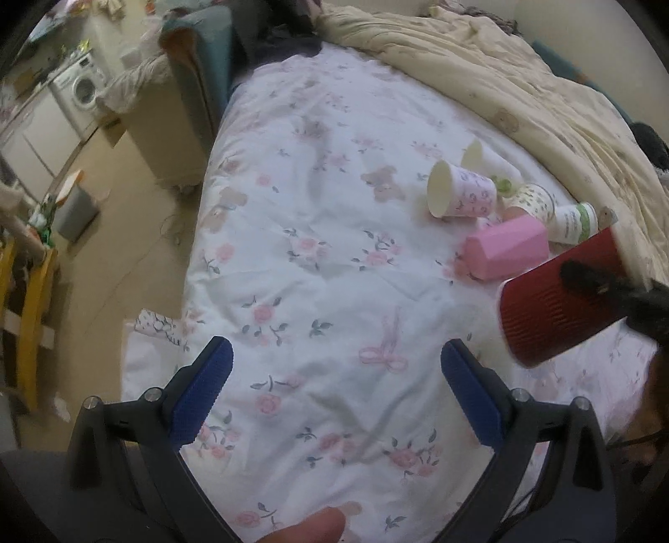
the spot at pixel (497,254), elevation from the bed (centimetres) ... 4
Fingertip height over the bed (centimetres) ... 10
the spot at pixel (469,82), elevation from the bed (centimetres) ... 7
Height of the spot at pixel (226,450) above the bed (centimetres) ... 2
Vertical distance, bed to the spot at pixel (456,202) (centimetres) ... 4
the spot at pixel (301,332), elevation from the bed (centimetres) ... 0
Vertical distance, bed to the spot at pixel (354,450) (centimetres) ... 0
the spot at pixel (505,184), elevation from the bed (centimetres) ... 4
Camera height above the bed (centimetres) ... 23
